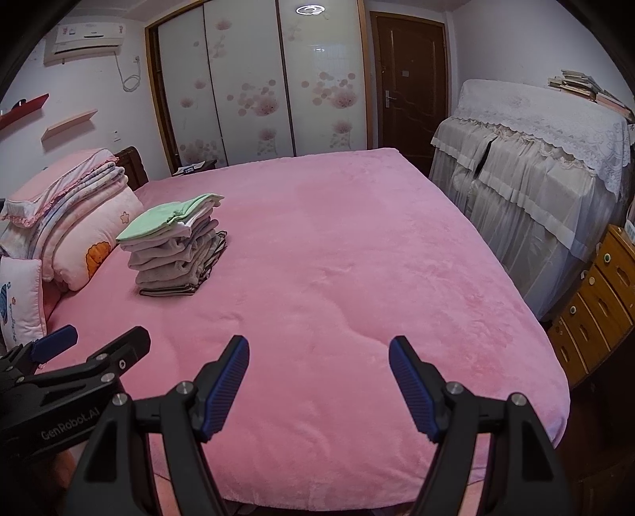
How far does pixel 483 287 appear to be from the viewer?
489 mm

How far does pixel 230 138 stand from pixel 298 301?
2193 millimetres

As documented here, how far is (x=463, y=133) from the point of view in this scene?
1243 millimetres

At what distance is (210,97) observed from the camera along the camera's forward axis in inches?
67.06

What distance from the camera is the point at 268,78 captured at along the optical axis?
161.8cm

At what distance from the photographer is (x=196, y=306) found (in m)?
0.55

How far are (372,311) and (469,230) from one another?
474mm

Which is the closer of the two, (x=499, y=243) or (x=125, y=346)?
(x=125, y=346)

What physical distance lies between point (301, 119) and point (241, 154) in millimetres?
691

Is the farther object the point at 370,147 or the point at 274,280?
the point at 370,147

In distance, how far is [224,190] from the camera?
1.18 metres

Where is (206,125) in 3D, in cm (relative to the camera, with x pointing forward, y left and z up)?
(189.7, 111.2, 148.7)

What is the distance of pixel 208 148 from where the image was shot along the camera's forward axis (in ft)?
6.78

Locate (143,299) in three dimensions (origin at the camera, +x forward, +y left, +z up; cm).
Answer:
(58.3, 52.3, -7.4)

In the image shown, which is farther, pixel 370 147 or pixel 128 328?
pixel 370 147

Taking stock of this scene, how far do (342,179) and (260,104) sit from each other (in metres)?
1.48

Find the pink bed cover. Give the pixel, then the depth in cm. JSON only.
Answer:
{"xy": [337, 258], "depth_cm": 62.6}

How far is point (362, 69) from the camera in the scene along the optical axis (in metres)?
1.54
